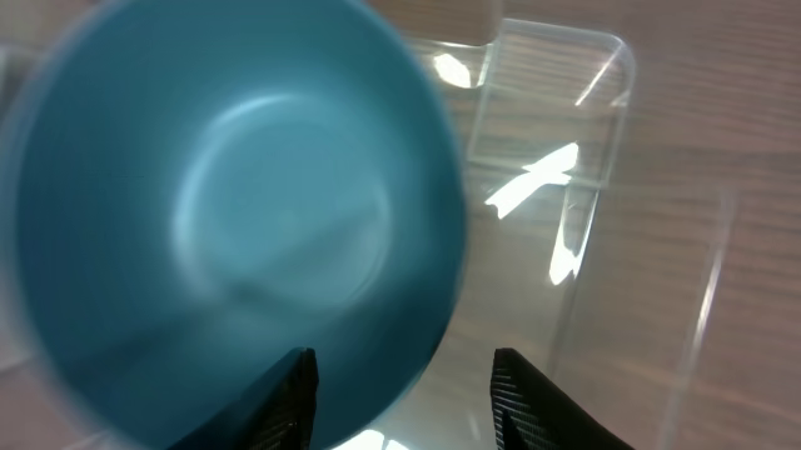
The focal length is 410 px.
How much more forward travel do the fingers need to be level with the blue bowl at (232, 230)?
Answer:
10.6 centimeters
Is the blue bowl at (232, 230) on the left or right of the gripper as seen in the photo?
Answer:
left
